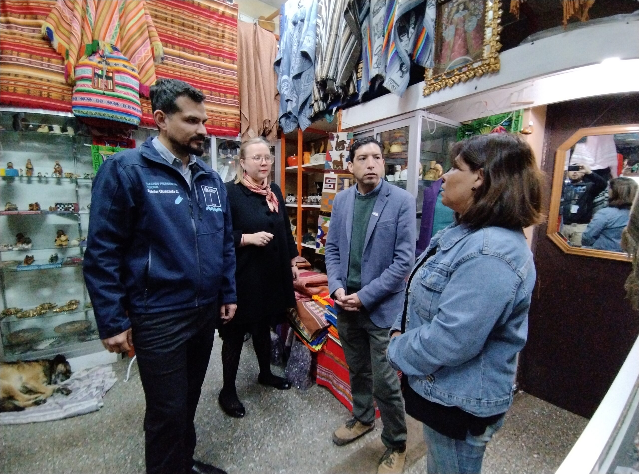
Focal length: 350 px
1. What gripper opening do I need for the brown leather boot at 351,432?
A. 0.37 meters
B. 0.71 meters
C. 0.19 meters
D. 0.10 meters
D
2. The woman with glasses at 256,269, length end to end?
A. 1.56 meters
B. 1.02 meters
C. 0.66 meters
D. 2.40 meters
A
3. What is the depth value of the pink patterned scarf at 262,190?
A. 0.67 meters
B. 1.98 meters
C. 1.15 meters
B
